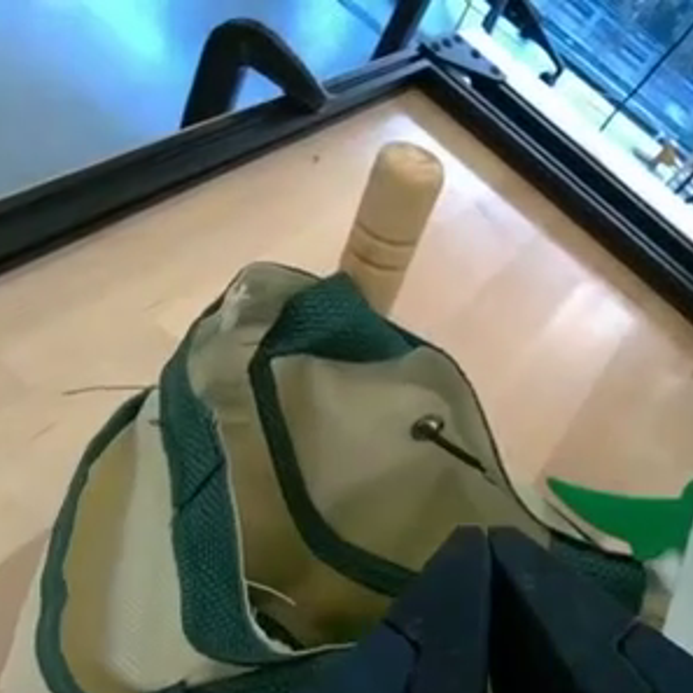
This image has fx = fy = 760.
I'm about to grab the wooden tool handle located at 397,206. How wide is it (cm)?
I'd say 1.7cm.

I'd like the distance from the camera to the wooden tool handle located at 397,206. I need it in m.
The depth is 0.189m.

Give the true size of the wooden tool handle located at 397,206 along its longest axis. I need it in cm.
3.9cm.

